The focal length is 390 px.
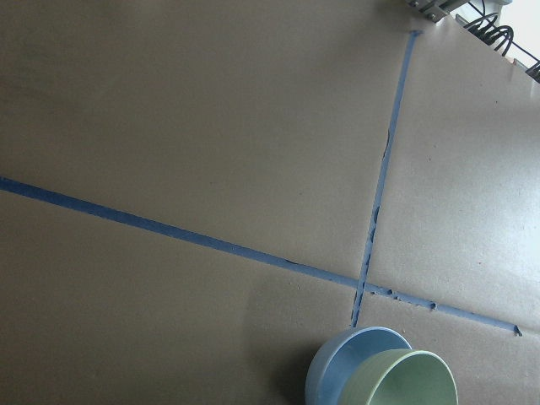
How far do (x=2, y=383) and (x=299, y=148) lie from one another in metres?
0.340

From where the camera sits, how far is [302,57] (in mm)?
443

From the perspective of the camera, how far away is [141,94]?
1.188 feet

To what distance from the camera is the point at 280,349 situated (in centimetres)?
41.1

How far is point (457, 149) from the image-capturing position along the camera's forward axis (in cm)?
54.9

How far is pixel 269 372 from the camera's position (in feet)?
1.326

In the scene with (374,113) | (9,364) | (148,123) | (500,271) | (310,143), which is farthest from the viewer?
(500,271)

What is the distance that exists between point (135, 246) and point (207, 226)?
6.9cm

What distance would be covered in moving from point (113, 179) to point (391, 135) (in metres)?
0.334

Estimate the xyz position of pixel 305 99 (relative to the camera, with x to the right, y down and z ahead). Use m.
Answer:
(0.039, -0.118, 0.441)

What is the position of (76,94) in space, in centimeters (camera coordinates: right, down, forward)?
(-16.7, -9.5, 33.8)

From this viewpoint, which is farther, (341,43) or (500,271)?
(500,271)

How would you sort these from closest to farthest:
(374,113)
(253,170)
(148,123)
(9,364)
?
(9,364) < (148,123) < (253,170) < (374,113)

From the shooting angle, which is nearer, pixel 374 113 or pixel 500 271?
pixel 374 113

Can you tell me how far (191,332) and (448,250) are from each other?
0.358m

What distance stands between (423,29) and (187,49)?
33.5 centimetres

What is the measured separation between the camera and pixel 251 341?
0.397m

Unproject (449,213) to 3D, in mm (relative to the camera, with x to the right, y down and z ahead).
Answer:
(244, 12, 535)

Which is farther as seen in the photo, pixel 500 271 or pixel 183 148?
pixel 500 271

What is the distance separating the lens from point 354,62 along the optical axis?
0.476 m

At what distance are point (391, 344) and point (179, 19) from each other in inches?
15.71

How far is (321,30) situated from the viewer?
45.7 centimetres

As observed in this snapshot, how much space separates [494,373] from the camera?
1.837 feet
